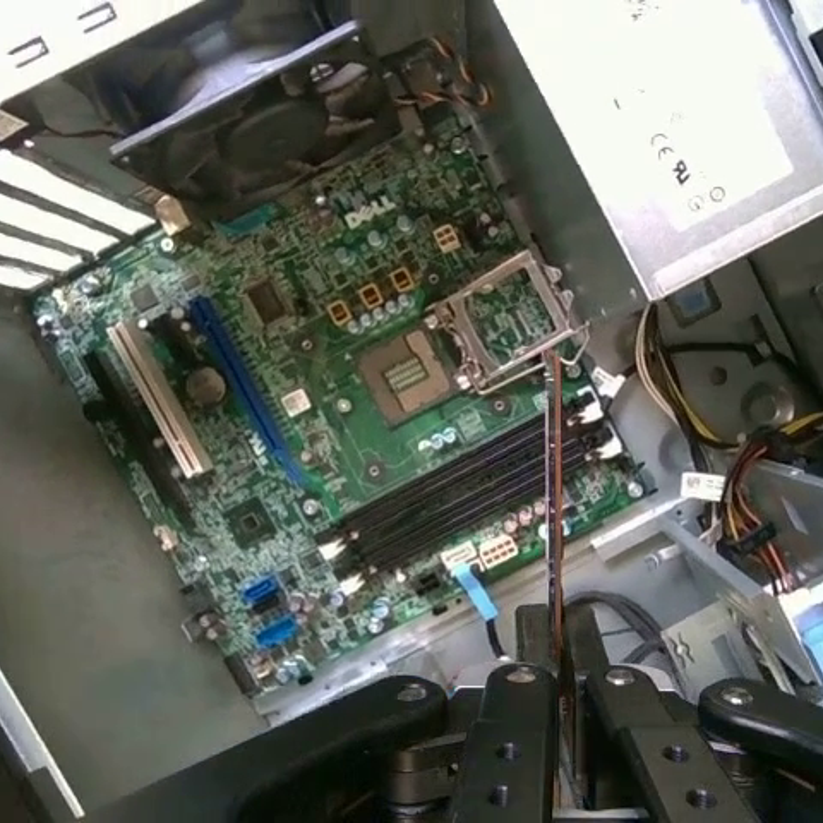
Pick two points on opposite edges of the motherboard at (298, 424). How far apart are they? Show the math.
True size: about 25.0 cm
Opposite edges: (141, 501), (568, 295)
Size in the image = sqrt((568 - 141)^2 + (501 - 295)^2) = 474 px
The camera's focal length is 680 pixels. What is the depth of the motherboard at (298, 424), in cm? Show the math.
Depth = focal length * true size / size in the image = 680 * 25.0 / 474 = 35.9 cm
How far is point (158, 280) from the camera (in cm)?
35.3
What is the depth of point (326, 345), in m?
0.357
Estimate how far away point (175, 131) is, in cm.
21.6
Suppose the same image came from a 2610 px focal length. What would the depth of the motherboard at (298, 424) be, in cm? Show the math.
Depth = focal length * true size / size in the image = 2610 * 25.0 / 474 = 137.7 cm
